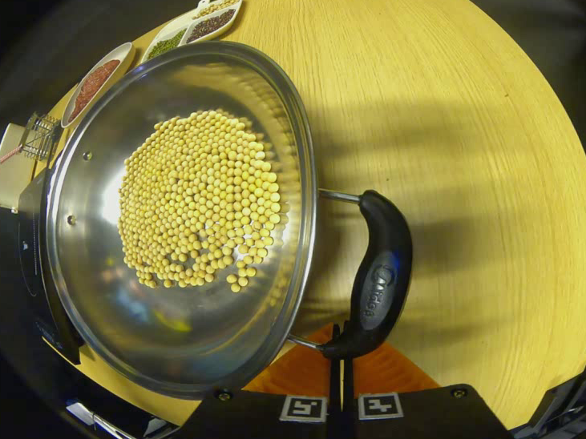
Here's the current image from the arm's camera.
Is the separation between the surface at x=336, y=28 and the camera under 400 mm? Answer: yes
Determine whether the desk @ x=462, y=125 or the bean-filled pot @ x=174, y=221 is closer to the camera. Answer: the desk
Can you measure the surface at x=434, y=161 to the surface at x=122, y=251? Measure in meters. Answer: 0.286 m
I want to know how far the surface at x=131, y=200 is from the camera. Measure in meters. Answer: 0.220 m
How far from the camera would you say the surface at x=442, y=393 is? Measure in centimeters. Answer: 5.5 cm
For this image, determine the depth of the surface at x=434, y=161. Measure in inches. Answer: 5.8 in
